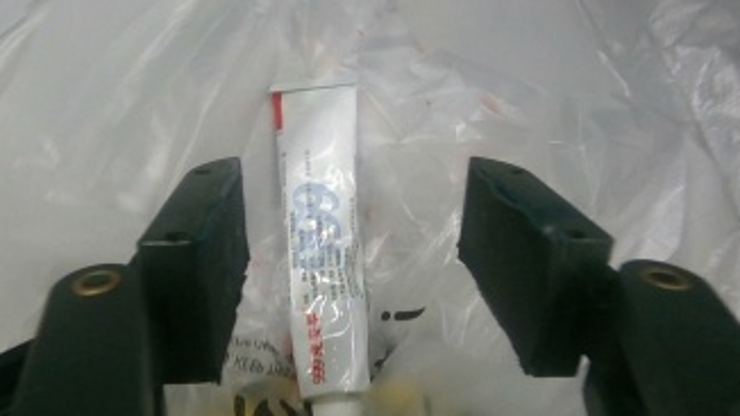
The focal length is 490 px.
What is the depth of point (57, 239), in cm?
17.6
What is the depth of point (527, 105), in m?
0.194
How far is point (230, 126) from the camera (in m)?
0.189
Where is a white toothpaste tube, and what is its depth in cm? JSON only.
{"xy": [314, 107], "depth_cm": 18.6}
